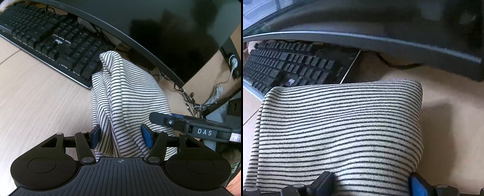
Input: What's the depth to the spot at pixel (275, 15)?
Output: 29.8 cm
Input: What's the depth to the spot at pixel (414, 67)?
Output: 30.7 cm
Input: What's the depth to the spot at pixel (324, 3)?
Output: 20.6 cm
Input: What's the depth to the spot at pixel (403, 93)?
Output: 16.2 cm
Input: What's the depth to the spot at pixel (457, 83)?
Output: 25.7 cm
